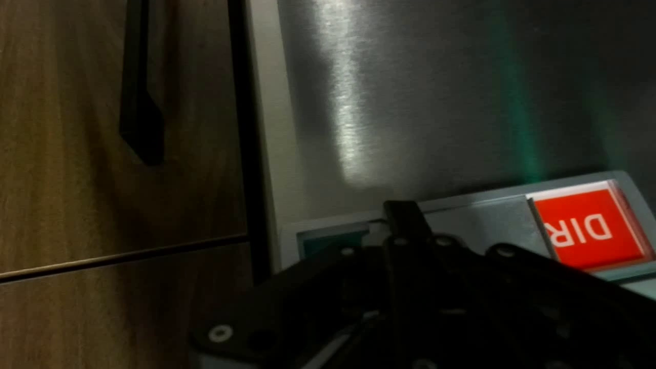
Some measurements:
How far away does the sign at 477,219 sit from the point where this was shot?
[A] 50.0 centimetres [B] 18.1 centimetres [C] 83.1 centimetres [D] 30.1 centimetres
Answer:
[B]
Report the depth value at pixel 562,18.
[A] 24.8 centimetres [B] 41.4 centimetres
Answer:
[A]
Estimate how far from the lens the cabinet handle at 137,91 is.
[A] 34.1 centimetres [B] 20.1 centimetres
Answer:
[B]
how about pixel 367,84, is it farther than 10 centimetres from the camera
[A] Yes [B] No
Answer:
[A]
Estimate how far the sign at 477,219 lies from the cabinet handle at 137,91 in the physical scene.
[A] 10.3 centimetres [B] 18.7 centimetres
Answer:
[B]
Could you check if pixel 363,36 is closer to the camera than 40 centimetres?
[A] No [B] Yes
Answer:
[B]
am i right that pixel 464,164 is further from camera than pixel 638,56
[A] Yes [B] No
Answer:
[B]
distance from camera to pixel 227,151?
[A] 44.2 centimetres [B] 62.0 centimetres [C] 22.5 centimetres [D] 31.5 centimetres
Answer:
[C]
